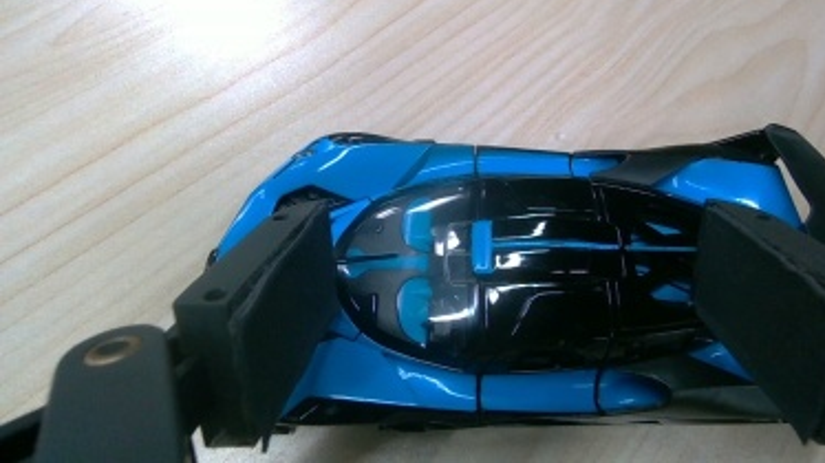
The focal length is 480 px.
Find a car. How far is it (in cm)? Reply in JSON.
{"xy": [517, 318], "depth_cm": 9.4}
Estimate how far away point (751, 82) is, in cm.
17.3
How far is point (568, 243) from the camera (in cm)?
9.8
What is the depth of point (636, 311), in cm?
9.7
